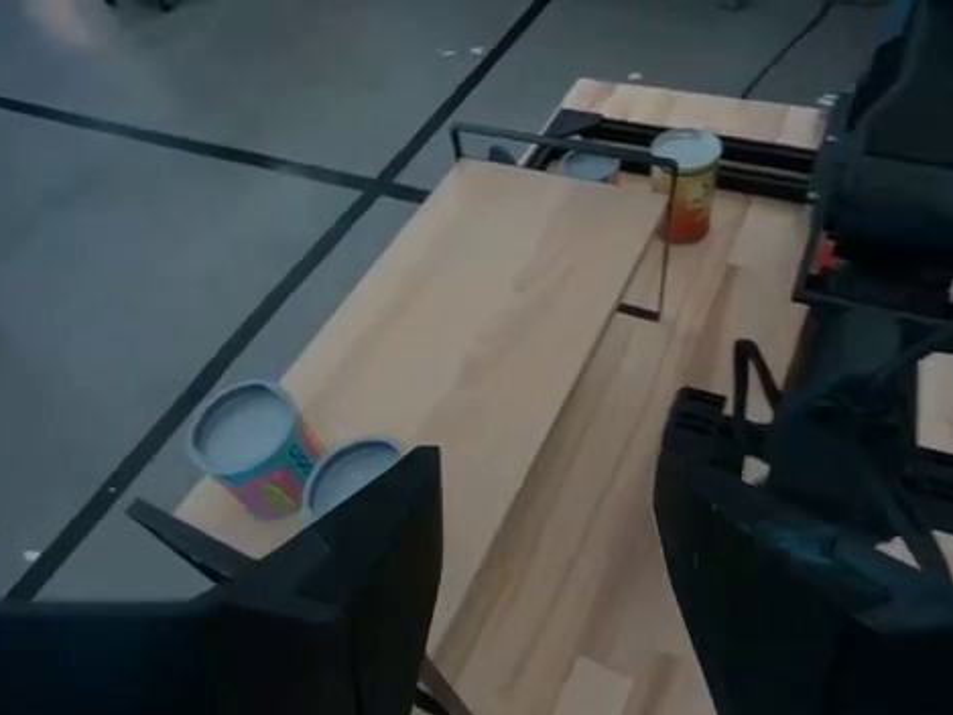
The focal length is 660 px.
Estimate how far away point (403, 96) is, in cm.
270.1
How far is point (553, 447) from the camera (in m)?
0.58
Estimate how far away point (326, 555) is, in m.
0.07
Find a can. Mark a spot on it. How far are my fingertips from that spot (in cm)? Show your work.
Where the fingertips would meet: pixel (563, 486), depth ≈ 11.0 cm
Can: pixel (250, 445), depth ≈ 38.0 cm
Forward = object depth - fingertip depth = 38.0 - 11.0 = 27.0 cm
Right of the fingertips ≈ -15.5 cm
Down from the fingertips ≈ 2.4 cm
Distance = sqrt(forward^2 + right^2 + down^2) = sqrt(27.0^2 + (-15.5)^2 + 2.4^2) = 31.2 cm
